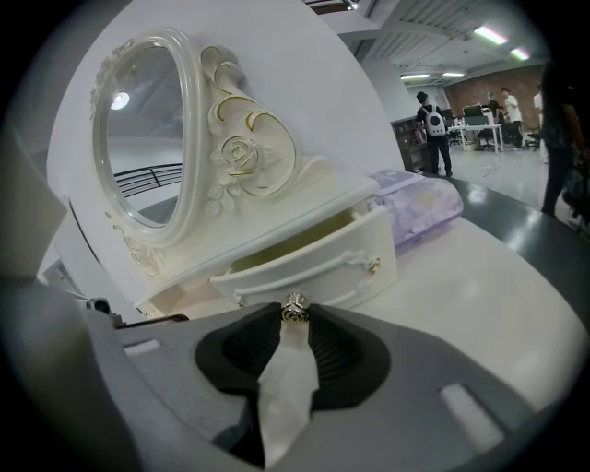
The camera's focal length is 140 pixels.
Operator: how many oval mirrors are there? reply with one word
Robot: one
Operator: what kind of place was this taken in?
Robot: it's a large indoor workspace with desks, ceiling lights and a few people around.
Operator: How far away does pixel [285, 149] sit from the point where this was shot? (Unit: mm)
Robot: The camera is 195 millimeters from pixel [285, 149].
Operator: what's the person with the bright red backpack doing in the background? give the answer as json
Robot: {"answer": "the backpack isn't red, it's white or light grey, and the person wearing it is standing with their back to the camera"}
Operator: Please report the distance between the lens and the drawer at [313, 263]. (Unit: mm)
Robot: Maybe 101 millimeters.
